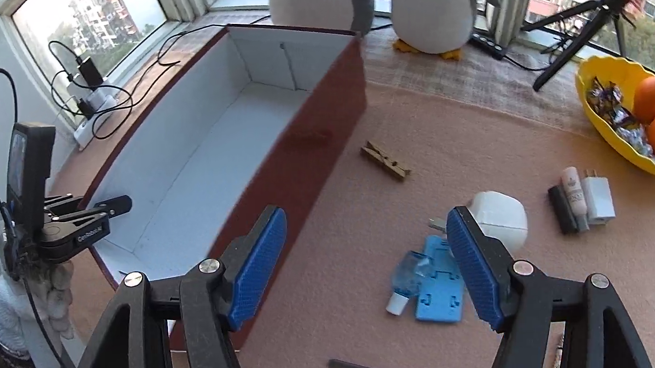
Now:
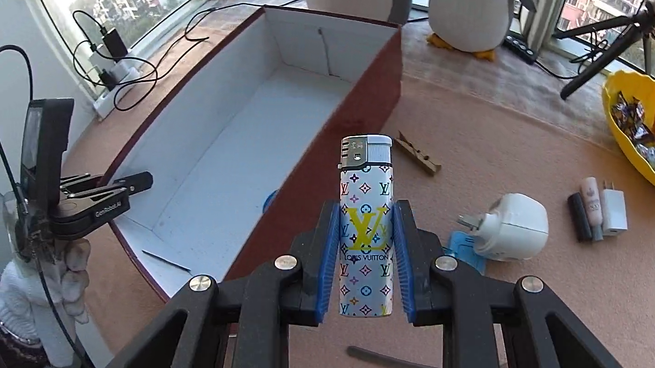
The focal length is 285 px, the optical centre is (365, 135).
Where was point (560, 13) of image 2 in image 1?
[527, 5]
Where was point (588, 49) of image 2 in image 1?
[557, 38]
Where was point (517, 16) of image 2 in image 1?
[482, 13]
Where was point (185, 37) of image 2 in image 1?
[158, 62]
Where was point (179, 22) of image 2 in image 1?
[152, 47]
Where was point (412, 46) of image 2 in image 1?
[378, 54]
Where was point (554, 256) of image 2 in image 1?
[537, 251]
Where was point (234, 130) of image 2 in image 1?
[206, 150]
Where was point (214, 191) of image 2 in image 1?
[189, 212]
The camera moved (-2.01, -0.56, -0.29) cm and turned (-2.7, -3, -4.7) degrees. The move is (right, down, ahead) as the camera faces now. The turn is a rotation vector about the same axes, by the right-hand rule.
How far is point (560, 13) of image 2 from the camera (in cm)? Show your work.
Same point in image 1: (527, 5)
Lens distortion: too large to triangulate
Estimated depth ≈ 34.4 cm
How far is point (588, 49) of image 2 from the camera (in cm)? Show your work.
Same point in image 1: (557, 38)
Lens distortion: too large to triangulate
Estimated depth ≈ 36.3 cm
